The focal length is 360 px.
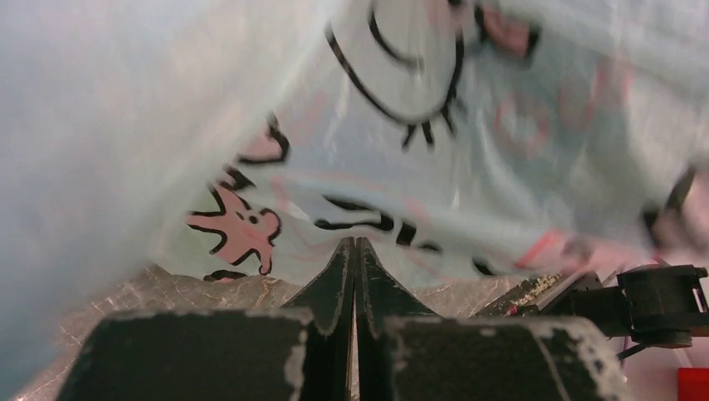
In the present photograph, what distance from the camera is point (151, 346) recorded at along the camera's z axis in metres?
0.031

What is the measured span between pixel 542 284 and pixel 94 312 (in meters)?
0.495

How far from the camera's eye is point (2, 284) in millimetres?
203

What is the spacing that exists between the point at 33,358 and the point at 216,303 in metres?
0.100

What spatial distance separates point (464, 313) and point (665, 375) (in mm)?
483

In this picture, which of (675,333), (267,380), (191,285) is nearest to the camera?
(267,380)

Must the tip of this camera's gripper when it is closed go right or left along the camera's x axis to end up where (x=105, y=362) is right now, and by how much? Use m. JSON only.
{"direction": "left", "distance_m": 0.020}

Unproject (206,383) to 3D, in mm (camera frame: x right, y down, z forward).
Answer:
(-13, 15, 30)

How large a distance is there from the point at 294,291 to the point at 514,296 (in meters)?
0.295

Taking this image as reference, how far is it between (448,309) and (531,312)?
0.154 metres

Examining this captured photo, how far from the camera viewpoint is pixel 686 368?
2.059 feet

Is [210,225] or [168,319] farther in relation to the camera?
[210,225]

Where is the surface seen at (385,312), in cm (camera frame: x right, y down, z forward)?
(0.5, 2.4, 7.8)

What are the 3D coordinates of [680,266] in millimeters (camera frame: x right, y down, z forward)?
(358, 72, 401)

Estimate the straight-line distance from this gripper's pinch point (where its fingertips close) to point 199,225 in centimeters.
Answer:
8.8

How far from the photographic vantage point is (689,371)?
2.035 ft

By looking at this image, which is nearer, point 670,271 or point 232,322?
point 232,322

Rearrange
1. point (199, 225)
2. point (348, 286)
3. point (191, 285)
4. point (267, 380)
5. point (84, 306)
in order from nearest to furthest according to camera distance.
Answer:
1. point (267, 380)
2. point (348, 286)
3. point (199, 225)
4. point (84, 306)
5. point (191, 285)

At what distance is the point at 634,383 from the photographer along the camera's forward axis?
21.39 inches

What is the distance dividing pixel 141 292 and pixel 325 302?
0.690 ft

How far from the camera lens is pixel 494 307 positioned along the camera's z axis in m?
0.424

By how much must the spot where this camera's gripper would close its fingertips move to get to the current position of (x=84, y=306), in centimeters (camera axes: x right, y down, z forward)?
(-16.8, 4.6, 7.1)

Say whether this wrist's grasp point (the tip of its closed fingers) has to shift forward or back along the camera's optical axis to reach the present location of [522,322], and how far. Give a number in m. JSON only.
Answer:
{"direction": "back", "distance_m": 0.116}

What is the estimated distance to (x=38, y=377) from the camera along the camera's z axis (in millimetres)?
200

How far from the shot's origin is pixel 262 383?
0.097 feet

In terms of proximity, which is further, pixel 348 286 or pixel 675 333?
pixel 675 333

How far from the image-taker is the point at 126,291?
235mm
